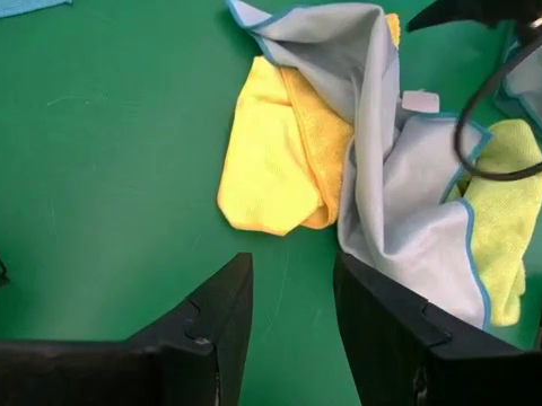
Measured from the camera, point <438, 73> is 43.5 centimetres away.
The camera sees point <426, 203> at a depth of 35.0 centimetres.
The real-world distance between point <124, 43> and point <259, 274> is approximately 23.6 centimetres.
